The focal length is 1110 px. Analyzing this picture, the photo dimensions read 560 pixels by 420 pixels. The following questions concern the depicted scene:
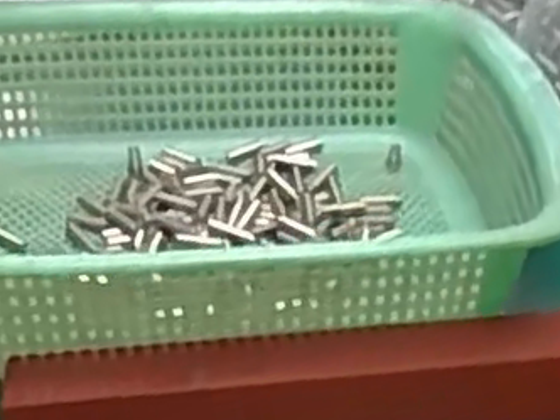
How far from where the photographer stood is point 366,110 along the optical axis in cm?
58.3

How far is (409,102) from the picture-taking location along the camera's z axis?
577 mm

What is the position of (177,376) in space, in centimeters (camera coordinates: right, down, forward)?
(-3.5, 5.9, 39.1)

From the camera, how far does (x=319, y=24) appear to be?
0.56 meters

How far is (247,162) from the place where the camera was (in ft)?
1.83

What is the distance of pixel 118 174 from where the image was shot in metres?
0.55

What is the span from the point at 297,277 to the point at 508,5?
11.01 inches

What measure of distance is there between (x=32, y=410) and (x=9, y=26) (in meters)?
0.23

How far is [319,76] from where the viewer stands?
1.886ft

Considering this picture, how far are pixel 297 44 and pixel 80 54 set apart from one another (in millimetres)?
189

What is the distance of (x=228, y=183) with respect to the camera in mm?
544

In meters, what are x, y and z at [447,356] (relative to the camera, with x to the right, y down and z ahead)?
(0.061, 0.053, 0.398)

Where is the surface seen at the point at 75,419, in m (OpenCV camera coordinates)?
(-0.070, 0.072, 0.385)

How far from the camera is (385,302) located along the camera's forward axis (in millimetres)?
408

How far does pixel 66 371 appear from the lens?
0.40 metres
